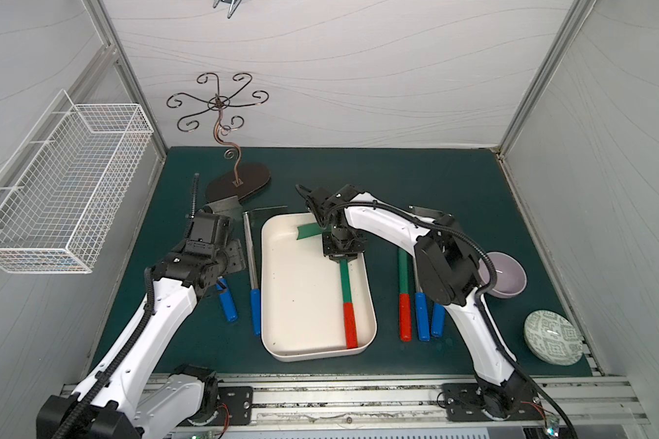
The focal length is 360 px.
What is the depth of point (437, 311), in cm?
86.6
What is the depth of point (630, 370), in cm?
78.1
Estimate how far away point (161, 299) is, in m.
0.51
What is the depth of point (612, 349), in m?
0.83
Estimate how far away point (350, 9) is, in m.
0.90
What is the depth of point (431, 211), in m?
1.07
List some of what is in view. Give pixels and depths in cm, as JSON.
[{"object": "aluminium base rail", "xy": [614, 400], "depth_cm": 77.7}, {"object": "white wire basket", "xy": [53, 208], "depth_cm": 69.6}, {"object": "brown metal hook stand", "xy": [239, 182], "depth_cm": 112.1}, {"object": "green patterned bowl", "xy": [552, 336], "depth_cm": 83.6}]
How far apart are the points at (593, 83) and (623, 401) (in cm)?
72.2
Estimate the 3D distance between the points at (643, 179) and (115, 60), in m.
1.28
